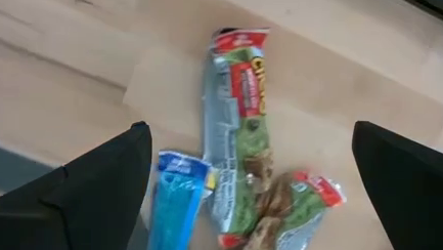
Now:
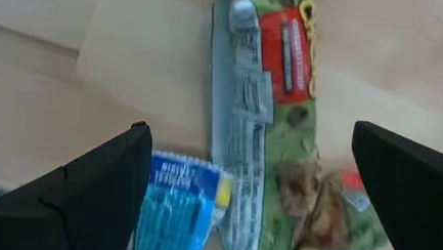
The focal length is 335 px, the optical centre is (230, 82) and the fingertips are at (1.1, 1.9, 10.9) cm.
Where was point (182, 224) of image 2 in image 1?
[183, 197]
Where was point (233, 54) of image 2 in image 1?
[216, 89]
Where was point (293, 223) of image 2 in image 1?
[255, 199]
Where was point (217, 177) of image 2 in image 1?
[206, 169]
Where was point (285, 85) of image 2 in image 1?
[245, 105]
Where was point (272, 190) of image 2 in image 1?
[241, 176]
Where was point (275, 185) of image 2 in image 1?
[243, 173]
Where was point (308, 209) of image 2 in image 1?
[264, 190]
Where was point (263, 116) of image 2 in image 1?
[233, 125]
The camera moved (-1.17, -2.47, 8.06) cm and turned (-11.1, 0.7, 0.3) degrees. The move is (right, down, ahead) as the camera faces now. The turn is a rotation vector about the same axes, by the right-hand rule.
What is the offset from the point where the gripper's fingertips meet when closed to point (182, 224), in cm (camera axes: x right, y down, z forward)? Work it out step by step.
Match in image 1: (183, 197)
Lens distortion: small
With the camera's turn undone = (183, 197) rotated by (11.1, -0.7, -0.3) degrees = (181, 129)
Parallax in y = 129 - 224 = -95 px
Pixels from centre = 129 - 82 = 47 px
Depth = (focal length * move down - pixels from centre * move ahead) / parallax = (335 * (-2.47) - 47 * 8.06) / (-95) = (-827.45 - 378.82) / (-95) = -1206.27 / (-95) = 12.7 cm
Right of the camera = (x - centre x) * depth / focal length = (182 - 230) * 12.7 / 335 = -1.8 cm
Down from the camera = (y - centre y) * depth / focal length = (224 - 82) * 12.7 / 335 = 5.4 cm
From the fingertips = (right, down, depth) - fingertips = (-1.8, 5.4, 12.7) - (1.1, 1.9, 10.9) = (-2.9, 3.5, 1.8) cm
Is that point where the fingertips would close? no
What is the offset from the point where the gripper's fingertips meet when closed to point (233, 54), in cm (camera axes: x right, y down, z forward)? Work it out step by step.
Match in image 1: (216, 89)
Lens distortion: small
With the camera's turn undone = (216, 89) rotated by (11.1, -0.7, -0.3) degrees = (212, 24)
Parallax in y = 24 - 54 = -30 px
Pixels from centre = 24 - 82 = -58 px
Depth = (focal length * move down - pixels from centre * move ahead) / parallax = (335 * (-2.47) - (-58) * 8.06) / (-30) = (-827.45 - (-467.48)) / (-30) = -359.97 / (-30) = 12.0 cm
Right of the camera = (x - centre x) * depth / focal length = (233 - 230) * 12.0 / 335 = 0.1 cm
Down from the camera = (y - centre y) * depth / focal length = (54 - 82) * 12.0 / 335 = -1.0 cm
From the fingertips = (right, down, depth) - fingertips = (0.1, -1.0, 12.0) - (1.1, 1.9, 10.9) = (-1.0, -2.9, 1.1) cm
Is that point where the fingertips would close? no
